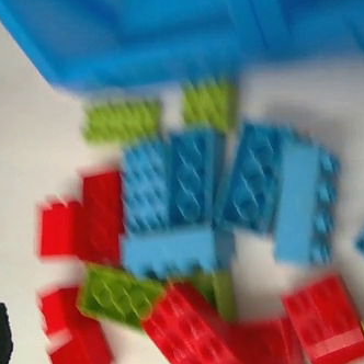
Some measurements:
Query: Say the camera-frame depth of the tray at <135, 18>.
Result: ~0.330m.
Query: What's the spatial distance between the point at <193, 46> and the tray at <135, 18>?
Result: ~0.115m.
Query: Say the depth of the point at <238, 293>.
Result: ~0.262m.
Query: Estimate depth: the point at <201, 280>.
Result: ~0.253m.
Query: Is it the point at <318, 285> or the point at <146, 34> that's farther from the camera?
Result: The point at <146, 34>.
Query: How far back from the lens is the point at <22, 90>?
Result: ~0.390m.
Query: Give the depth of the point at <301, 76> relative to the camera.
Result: ~0.258m.
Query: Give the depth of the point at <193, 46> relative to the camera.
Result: ~0.235m.
